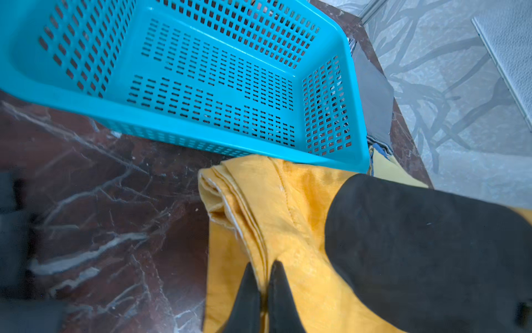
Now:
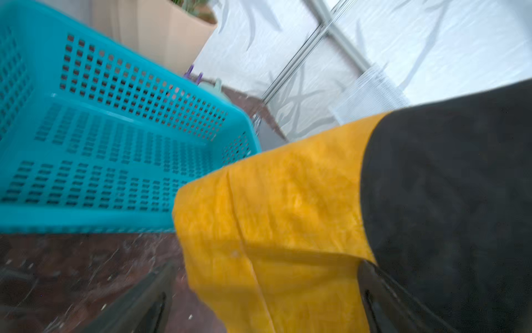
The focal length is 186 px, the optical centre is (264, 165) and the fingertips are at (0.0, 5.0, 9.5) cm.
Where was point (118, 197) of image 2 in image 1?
[206, 118]
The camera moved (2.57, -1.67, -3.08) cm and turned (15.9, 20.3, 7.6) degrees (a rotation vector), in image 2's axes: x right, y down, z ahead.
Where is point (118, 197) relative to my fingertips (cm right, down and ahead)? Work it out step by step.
In image 1: (206, 118)
Lens distortion: small, but non-square pixels can throw off triangulation
Depth ≈ 25.9 cm
Right of the camera ≈ -20.4 cm
Down from the camera ≈ 4.2 cm
From the fingertips = (right, down, depth) - fingertips = (-20.4, 4.2, 25.9) - (0.0, 5.0, 9.5) = (-20.4, -0.8, 16.4) cm
Between the fingers? no
